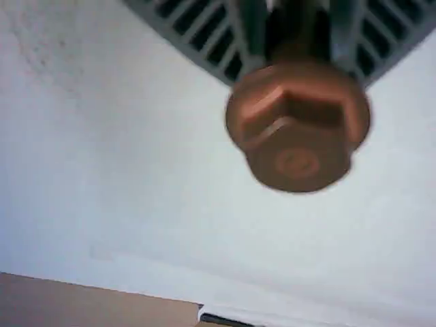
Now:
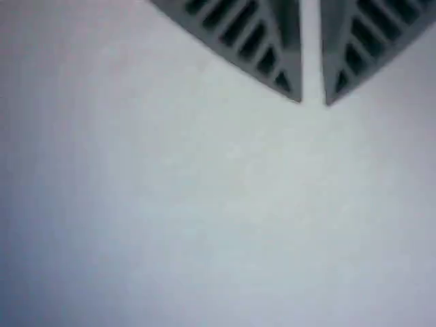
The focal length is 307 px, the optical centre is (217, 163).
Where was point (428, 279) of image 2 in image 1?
[240, 277]
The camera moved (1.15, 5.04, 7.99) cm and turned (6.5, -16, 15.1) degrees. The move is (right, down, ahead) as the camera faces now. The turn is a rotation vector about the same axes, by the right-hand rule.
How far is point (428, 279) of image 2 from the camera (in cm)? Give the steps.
In image 1: (240, 277)
Lens distortion: small
Without the rotation = (240, 277) rotated by (-6.5, 16, -15.1) degrees = (372, 306)
Shift in x = 372 − 428 = -56 px
Pixels from centre = 372 − 217 = 155 px
Depth = (focal length × move right − pixels from centre × move ahead) ÷ shift = (307 × 1.15 − 155 × 7.99) ÷ (-56) = (353.05 − 1238.45) ÷ (-56) = -885.4 ÷ (-56) = 15.8 cm
